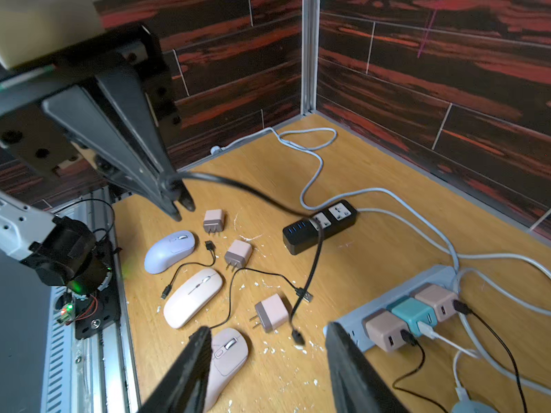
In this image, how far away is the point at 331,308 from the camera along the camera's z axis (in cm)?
39.8

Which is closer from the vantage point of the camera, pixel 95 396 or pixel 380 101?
pixel 95 396

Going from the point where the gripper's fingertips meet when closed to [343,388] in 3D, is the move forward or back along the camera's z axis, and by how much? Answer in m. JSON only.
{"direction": "back", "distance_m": 0.024}

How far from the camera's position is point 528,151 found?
430 mm

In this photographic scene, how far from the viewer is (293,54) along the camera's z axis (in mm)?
748

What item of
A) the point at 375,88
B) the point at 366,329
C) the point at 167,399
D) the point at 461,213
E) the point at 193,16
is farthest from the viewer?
the point at 375,88

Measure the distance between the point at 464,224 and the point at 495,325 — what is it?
0.182 m

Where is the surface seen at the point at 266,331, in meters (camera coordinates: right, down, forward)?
(-0.016, 0.185, 0.367)

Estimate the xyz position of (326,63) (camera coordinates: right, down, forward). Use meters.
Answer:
(0.157, -0.419, 0.733)

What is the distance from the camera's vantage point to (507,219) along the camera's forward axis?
1.618 feet

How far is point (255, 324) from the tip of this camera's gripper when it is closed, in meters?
0.325

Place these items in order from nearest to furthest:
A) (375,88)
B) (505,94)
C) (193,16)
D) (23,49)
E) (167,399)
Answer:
1. (167,399)
2. (23,49)
3. (505,94)
4. (193,16)
5. (375,88)

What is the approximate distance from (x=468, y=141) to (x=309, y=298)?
0.444 meters

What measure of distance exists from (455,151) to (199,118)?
664mm

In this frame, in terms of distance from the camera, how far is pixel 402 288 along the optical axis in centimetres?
37.1

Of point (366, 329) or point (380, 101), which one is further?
point (380, 101)

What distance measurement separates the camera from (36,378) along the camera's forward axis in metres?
0.353

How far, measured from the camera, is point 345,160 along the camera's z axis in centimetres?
64.2

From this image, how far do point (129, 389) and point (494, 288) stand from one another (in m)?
0.596

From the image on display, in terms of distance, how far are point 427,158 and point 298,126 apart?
0.379m

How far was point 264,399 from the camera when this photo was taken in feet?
1.066

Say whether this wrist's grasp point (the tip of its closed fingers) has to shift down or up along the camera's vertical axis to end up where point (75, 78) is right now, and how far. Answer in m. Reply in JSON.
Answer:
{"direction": "up", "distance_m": 0.108}

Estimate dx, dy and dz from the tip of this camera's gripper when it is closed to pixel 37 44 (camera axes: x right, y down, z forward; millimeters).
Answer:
(-102, -117, 2)

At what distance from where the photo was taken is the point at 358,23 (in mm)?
580

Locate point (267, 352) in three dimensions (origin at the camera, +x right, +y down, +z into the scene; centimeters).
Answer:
(-1.4, 21.2, 36.2)

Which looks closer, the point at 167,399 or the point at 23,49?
the point at 167,399

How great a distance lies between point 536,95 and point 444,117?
138 millimetres
